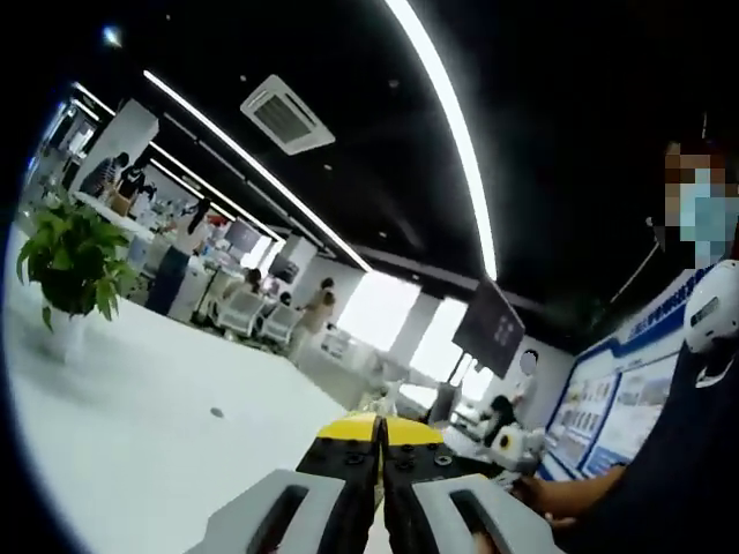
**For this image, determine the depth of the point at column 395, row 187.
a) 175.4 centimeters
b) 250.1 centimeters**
b

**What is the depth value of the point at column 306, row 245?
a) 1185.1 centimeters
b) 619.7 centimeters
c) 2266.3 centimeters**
b

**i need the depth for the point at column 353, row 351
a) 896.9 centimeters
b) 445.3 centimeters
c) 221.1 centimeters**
b

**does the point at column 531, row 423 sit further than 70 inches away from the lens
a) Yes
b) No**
a

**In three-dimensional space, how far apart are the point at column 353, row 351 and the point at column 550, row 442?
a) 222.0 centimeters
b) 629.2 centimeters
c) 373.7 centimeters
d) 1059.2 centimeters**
c

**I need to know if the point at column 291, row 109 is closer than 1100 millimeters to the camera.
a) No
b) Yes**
a

